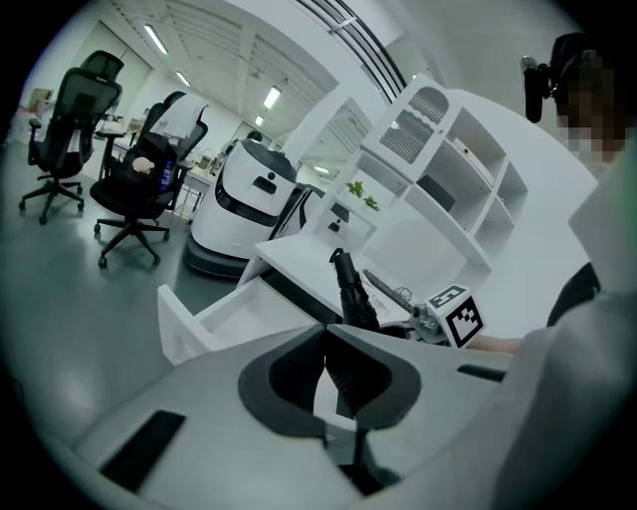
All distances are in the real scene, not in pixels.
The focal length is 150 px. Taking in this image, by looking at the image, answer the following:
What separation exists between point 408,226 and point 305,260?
1042mm

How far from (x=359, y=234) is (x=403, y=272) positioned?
67.5 cm

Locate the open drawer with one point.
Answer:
[184,324]

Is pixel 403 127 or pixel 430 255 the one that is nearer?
pixel 403 127

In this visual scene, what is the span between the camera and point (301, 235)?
0.705m

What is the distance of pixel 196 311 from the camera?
0.723 meters

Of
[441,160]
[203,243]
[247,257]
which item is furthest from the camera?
[247,257]

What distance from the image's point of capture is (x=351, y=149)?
3.201 m

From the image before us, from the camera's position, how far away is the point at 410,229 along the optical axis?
111.9 centimetres

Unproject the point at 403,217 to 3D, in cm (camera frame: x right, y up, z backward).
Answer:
(70.5, 29.6, -115.1)

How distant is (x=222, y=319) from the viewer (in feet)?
1.041

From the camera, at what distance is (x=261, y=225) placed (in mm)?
1072

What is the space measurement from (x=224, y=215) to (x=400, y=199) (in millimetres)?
1045

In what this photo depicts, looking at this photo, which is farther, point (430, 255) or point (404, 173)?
point (430, 255)

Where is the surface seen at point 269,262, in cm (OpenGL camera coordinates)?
(-12.9, -2.5, -37.0)

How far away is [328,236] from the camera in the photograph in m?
0.929

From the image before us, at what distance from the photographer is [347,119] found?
2.164 meters

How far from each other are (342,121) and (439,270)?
3.025 m
